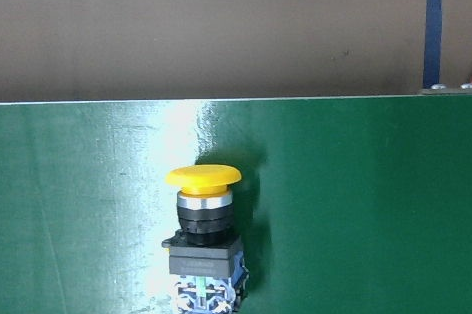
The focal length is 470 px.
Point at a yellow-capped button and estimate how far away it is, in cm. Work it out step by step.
Pixel: (200, 180)
Edge pixels: (169, 183), (240, 178)
Span in pixels = √((240 − 169)² + (183 − 178)²) = 71 px
Physical span ≈ 3.8 cm
Distance from the camera = focal length × physical span ÷ span in pixels = 470 × 3.8 ÷ 71 = 25.2 cm
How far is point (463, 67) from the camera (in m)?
0.298
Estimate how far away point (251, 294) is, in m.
0.267
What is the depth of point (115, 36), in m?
0.342
